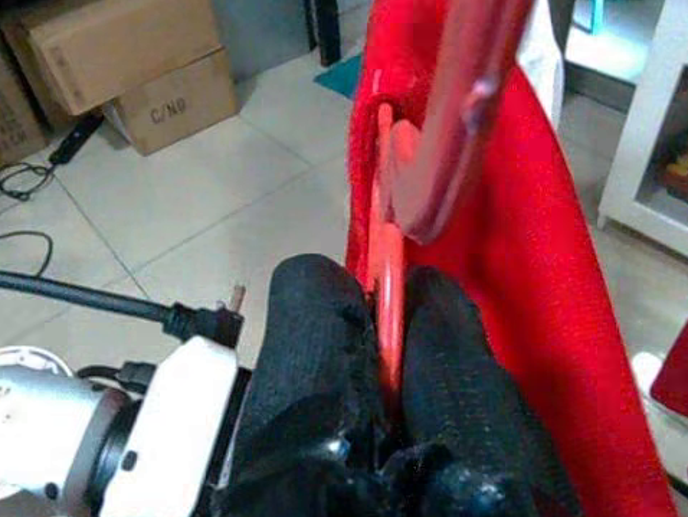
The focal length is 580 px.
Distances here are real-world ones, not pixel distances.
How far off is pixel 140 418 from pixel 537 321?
119 mm

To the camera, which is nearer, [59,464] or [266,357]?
[266,357]

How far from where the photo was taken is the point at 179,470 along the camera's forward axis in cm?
16.1

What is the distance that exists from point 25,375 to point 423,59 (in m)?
0.195

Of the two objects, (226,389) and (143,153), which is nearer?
(226,389)

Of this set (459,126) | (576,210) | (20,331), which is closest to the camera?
(459,126)

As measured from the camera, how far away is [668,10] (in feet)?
2.840

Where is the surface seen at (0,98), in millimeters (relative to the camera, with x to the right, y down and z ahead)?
(-924, -430, 1492)

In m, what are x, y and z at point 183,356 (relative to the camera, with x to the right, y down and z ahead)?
(-0.049, 0.030, 0.176)

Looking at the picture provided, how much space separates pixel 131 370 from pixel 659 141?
1.028m

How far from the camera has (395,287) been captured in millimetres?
77

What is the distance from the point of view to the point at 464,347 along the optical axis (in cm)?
7.1

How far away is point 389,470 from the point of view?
2.51 inches

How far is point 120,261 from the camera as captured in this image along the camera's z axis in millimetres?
1270

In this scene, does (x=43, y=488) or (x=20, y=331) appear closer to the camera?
(x=43, y=488)

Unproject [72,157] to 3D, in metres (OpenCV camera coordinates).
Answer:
(-0.762, -0.283, 1.578)

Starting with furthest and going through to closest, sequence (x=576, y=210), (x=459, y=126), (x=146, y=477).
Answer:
(x=146, y=477) → (x=576, y=210) → (x=459, y=126)

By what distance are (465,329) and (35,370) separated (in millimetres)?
211

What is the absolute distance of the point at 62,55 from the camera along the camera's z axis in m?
1.287

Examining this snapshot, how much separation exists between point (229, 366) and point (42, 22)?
4.703 ft

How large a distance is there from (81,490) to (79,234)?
1281 millimetres

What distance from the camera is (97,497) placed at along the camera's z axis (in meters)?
0.213

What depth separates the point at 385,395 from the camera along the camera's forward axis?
0.070 metres
